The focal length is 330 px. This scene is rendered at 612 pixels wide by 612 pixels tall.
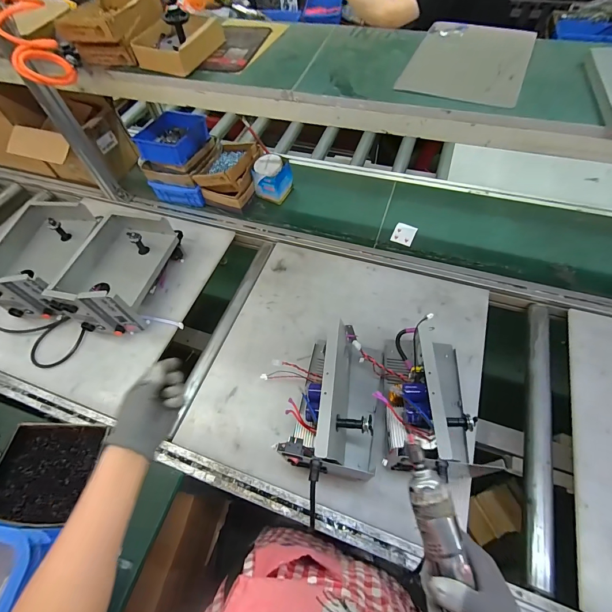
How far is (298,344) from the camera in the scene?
0.81 m

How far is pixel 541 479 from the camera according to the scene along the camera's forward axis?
644mm

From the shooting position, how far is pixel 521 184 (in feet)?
3.50

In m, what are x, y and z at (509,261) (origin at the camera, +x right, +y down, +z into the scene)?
(0.516, -0.113, 0.847)

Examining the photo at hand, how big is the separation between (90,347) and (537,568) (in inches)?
40.92

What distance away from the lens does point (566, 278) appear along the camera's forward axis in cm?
84.4

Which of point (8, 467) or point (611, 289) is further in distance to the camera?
point (611, 289)

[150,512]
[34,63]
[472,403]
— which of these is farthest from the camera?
[34,63]

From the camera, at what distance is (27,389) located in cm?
77.8

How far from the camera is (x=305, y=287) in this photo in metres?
0.87

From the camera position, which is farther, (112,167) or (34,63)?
(112,167)

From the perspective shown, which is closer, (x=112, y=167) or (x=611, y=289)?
(x=611, y=289)

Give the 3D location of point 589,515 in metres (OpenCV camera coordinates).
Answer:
(0.511, 0.378, 0.603)

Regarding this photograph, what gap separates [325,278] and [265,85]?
1.459 ft

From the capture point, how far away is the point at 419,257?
0.92 meters

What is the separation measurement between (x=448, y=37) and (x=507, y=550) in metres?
1.04

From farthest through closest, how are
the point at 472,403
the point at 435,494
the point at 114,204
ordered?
1. the point at 114,204
2. the point at 472,403
3. the point at 435,494

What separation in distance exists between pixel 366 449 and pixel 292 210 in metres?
0.71

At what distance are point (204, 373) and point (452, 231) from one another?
75.6cm

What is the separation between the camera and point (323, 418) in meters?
0.54

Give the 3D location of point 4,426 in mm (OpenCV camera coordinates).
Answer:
(-665, 265, 737)

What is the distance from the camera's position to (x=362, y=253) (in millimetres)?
954

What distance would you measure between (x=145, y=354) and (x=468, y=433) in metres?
0.74
